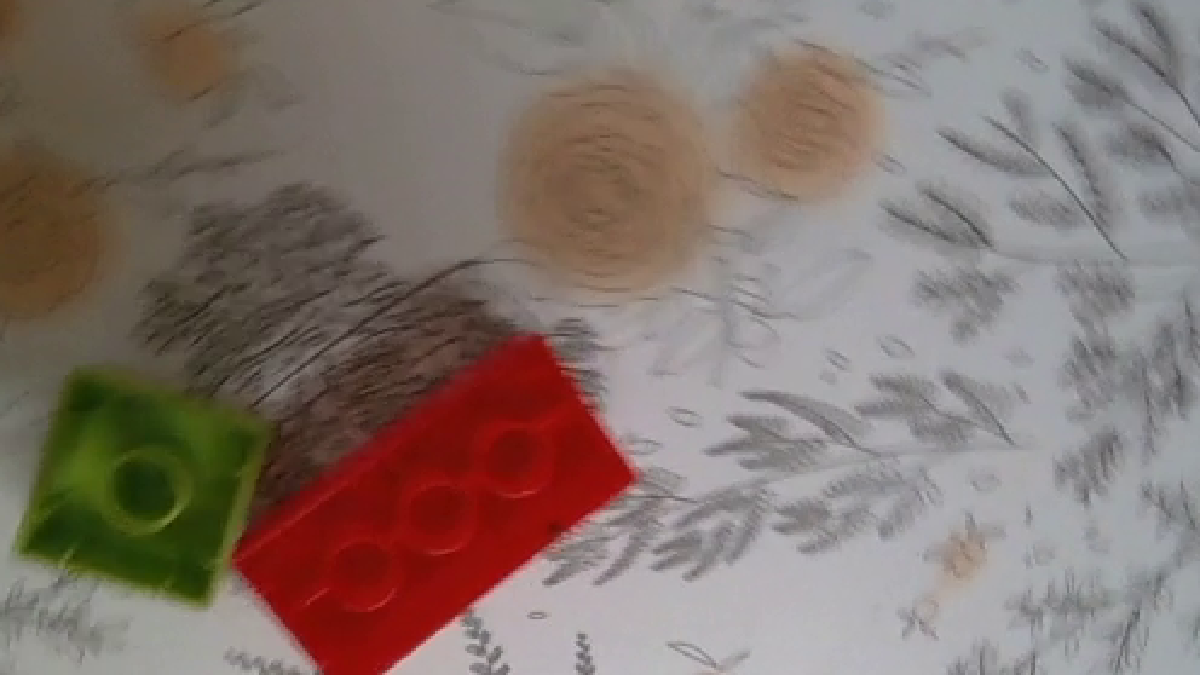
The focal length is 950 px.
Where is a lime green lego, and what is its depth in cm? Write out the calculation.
Position in the image: (146, 477)
Edge pixels: (45, 455), (243, 517)
Size in pixels = sqrt((243 - 45)**2 + (517 - 455)**2) = 207 px
Actual size ~ 3.2 cm
Distance from the camera = focal length * actual size / size in pixels = 950 * 3.2 / 207 = 14.7 cm
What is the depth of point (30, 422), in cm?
16.6
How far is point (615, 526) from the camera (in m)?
0.189
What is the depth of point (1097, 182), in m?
0.198
